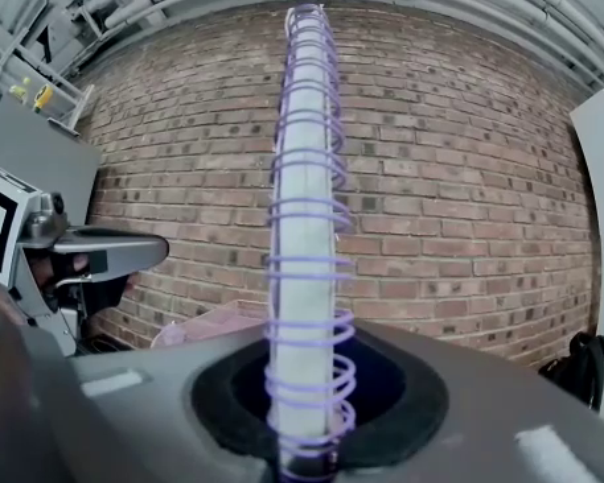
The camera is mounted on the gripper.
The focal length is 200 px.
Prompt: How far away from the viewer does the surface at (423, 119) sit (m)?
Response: 0.529 m

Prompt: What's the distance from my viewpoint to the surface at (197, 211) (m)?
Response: 0.601 m

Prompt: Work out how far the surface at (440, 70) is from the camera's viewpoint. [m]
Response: 0.528 m

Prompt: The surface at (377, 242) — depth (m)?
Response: 0.529 m

